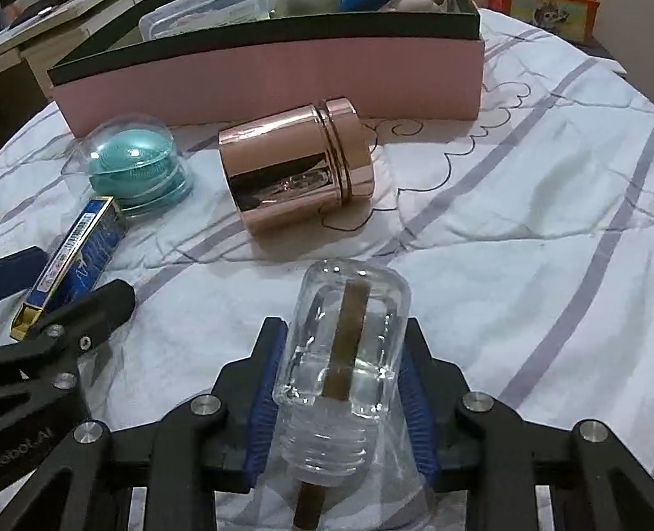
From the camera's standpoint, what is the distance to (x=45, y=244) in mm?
172

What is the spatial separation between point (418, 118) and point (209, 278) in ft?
0.42

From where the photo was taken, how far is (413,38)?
0.522ft

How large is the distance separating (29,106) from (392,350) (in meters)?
2.45

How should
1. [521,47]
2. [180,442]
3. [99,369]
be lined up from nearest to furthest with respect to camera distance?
1. [180,442]
2. [99,369]
3. [521,47]

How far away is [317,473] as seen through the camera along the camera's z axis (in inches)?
3.64

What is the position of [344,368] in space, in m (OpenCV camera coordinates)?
(0.005, 0.027, 0.102)

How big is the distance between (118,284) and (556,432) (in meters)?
0.15

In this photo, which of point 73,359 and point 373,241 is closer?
point 73,359

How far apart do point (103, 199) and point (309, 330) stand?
12.1 cm

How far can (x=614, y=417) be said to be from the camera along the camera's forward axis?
9.0 centimetres

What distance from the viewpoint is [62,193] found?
0.20m

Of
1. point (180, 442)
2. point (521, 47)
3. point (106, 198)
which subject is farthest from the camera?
point (521, 47)

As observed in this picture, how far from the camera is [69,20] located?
72.9cm

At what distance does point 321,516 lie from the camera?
0.09m

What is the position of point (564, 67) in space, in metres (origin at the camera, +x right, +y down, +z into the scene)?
(0.163, -0.132, 0.211)

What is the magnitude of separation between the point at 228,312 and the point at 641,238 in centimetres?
16.5

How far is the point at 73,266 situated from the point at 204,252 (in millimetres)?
58

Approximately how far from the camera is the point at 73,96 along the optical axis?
0.21 meters

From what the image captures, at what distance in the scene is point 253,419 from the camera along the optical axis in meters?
0.08

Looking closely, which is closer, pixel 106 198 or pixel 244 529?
pixel 244 529

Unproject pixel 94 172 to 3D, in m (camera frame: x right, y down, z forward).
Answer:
(-0.112, -0.042, 0.164)

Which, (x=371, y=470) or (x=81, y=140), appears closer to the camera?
(x=371, y=470)
